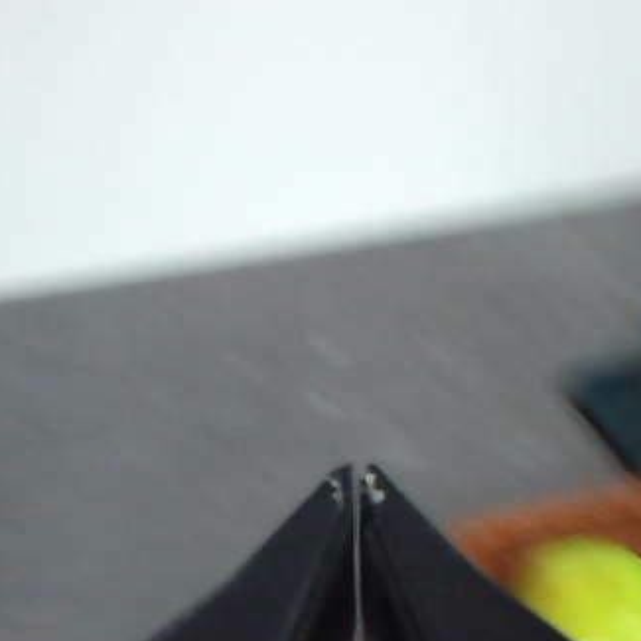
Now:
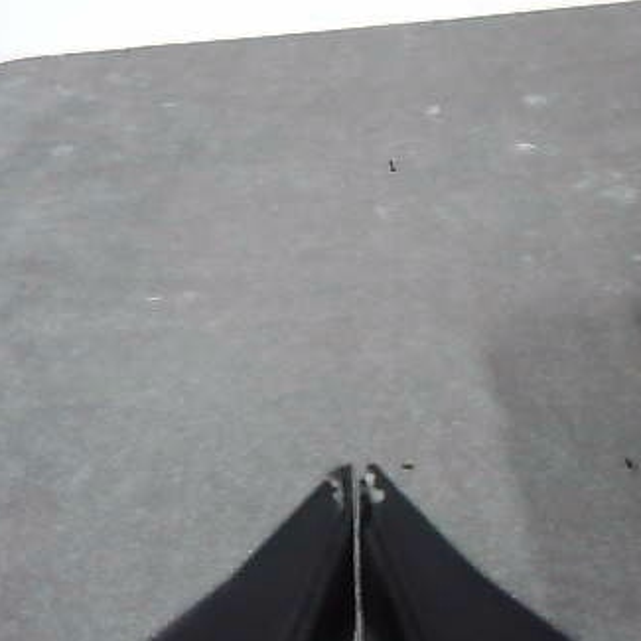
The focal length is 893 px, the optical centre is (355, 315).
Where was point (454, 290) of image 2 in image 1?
hidden
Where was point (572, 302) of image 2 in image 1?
hidden
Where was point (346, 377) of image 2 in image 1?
out of view
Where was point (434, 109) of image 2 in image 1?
[250, 371]
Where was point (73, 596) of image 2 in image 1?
out of view
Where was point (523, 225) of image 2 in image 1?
hidden
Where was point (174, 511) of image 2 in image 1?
out of view
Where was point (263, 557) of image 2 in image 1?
on the gripper
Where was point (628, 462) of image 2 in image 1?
out of view
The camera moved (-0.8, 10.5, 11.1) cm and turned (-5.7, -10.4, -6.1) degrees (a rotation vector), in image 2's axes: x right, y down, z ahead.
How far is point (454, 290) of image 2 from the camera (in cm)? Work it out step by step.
Same point in image 1: hidden, so can't triangulate
Depth ≈ 39.6 cm
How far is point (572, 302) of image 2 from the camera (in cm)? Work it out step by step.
Same point in image 1: hidden, so can't triangulate
Depth ≈ 38.1 cm
